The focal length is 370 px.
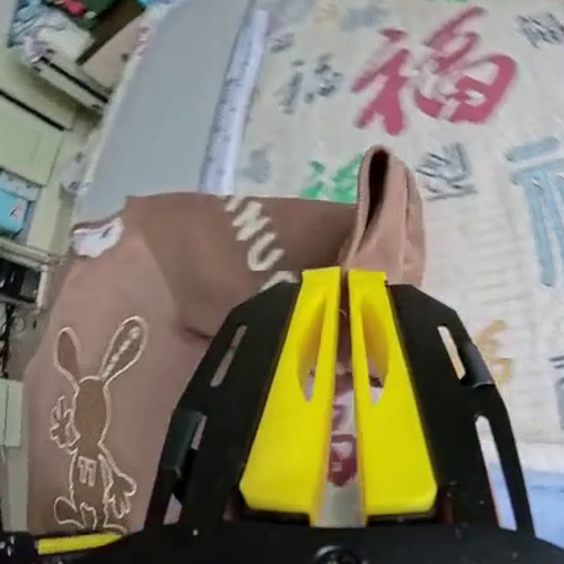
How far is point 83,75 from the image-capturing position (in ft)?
5.39

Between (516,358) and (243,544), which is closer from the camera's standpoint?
(243,544)

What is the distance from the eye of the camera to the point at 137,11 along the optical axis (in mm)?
1301

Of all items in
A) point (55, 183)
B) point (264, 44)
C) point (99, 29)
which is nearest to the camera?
point (264, 44)

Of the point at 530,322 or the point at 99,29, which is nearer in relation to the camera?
the point at 530,322

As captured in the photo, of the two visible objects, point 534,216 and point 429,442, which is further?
point 534,216

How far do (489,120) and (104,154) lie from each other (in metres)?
0.92

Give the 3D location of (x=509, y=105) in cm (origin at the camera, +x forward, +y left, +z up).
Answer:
(31.2, -23.2, 18.8)

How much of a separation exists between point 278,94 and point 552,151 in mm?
411

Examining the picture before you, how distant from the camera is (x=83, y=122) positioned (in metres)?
2.38

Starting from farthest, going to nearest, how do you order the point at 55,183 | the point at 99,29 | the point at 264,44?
1. the point at 55,183
2. the point at 99,29
3. the point at 264,44

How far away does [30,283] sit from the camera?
2065mm

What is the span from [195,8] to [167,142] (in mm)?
581

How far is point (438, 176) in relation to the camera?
341 mm

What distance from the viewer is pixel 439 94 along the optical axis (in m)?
0.36

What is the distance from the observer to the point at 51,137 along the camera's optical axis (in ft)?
7.27

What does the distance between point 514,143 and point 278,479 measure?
1.215 feet

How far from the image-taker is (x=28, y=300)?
2047mm

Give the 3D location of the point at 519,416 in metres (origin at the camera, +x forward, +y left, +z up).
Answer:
(0.239, -0.184, -0.107)

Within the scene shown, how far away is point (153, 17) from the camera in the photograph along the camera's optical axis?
1107 millimetres

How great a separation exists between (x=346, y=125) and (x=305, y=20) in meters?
0.31

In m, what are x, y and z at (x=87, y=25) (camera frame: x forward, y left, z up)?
(1.545, 1.069, 1.307)

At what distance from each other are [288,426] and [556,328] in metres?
0.28
